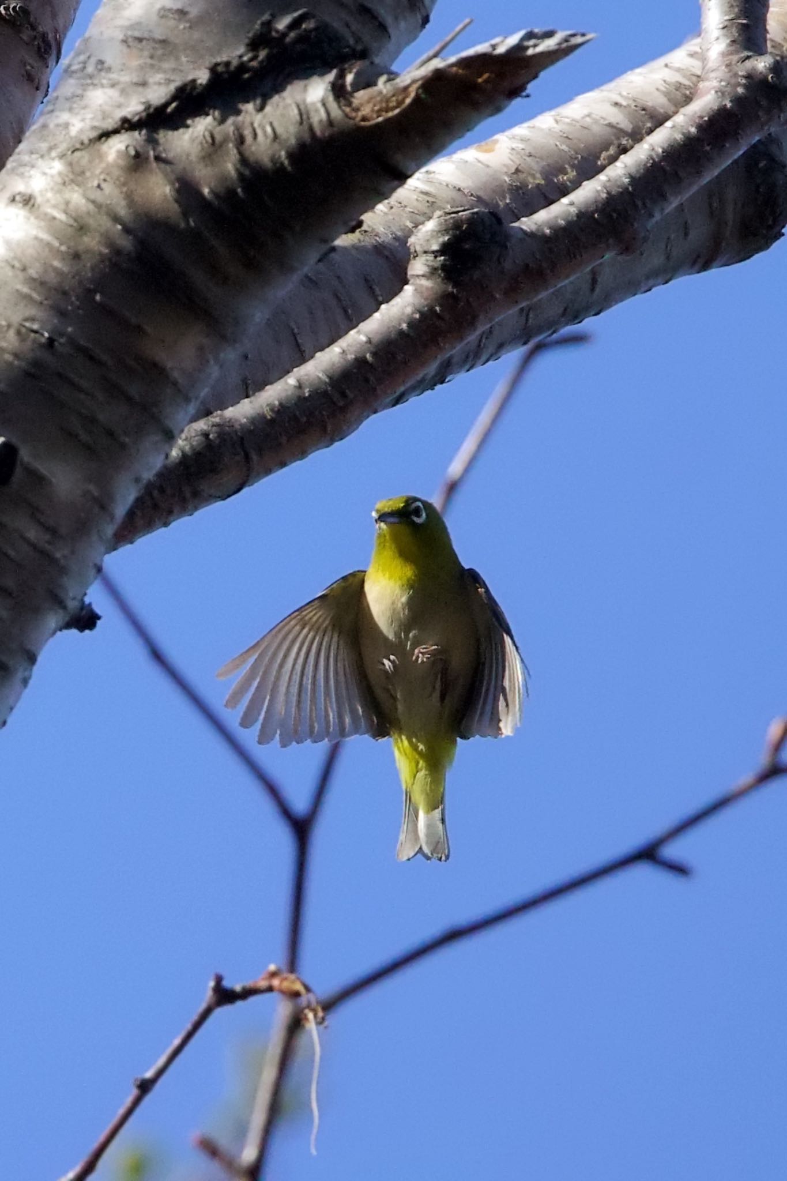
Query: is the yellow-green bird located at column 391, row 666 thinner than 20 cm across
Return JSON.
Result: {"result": true}
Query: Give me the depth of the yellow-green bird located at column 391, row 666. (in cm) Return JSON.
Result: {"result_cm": 64.5}
